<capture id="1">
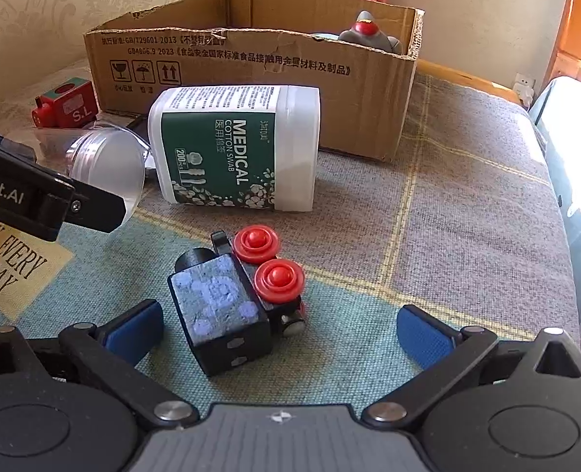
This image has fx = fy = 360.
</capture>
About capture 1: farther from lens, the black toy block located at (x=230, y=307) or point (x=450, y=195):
point (x=450, y=195)
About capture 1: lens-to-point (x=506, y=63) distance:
113.0 cm
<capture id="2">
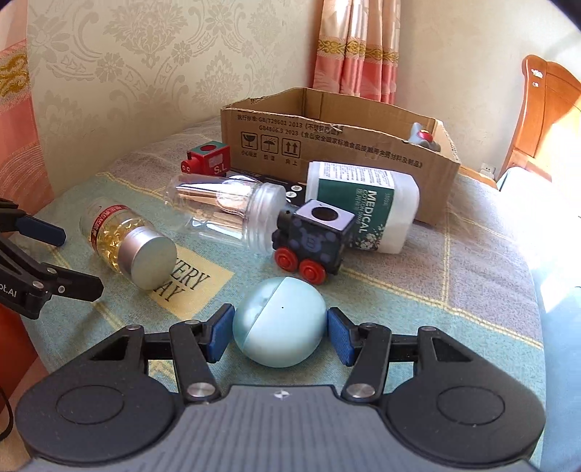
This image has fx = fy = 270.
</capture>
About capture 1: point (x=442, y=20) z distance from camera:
111.9 cm
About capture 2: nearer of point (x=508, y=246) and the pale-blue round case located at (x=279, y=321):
the pale-blue round case located at (x=279, y=321)
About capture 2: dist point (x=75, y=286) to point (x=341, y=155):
24.7 cm
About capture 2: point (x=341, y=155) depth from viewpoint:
24.5 cm
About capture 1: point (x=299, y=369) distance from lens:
14.0 cm
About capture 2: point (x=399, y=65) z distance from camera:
104.9 cm
